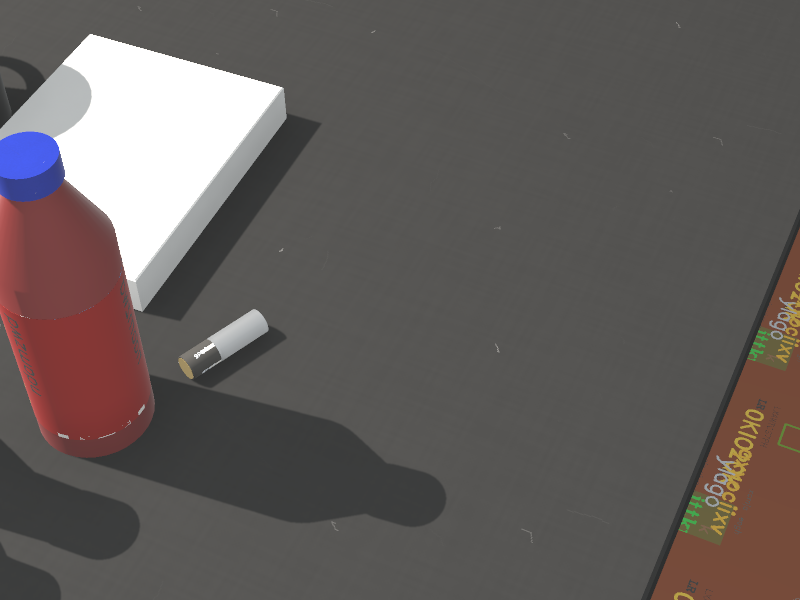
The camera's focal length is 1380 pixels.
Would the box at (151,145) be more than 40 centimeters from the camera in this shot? yes
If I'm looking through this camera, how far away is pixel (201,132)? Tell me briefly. Pixel (201,132) appears at a camera distance of 82.1 centimeters.
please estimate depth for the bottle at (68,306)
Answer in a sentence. Measured from the camera, the bottle at (68,306) is 61.4 centimeters away.
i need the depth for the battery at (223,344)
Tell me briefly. The depth of the battery at (223,344) is 72.8 centimeters.
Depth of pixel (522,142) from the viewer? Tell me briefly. The image puts pixel (522,142) at a depth of 85.1 centimeters.
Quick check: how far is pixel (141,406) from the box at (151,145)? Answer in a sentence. The estimated distance from the box at (151,145) to pixel (141,406) is 18.9 centimeters.
